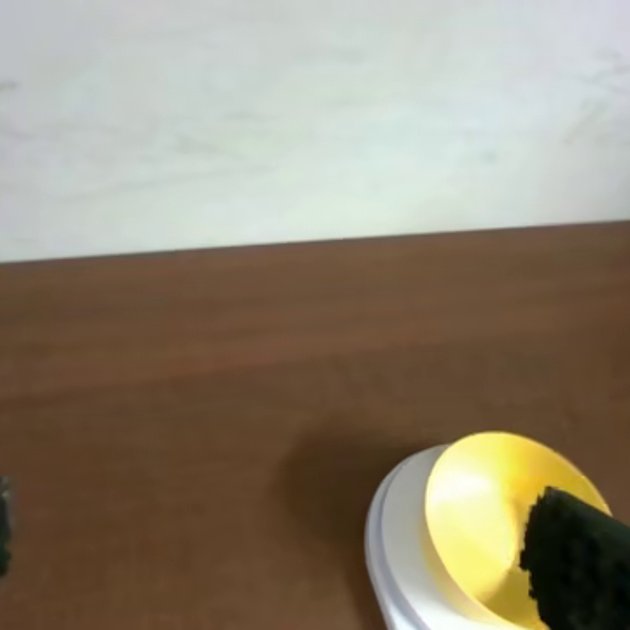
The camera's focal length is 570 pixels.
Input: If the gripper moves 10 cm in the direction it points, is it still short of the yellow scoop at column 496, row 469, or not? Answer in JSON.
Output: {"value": true}
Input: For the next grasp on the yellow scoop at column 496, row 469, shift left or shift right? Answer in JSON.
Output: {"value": "right"}
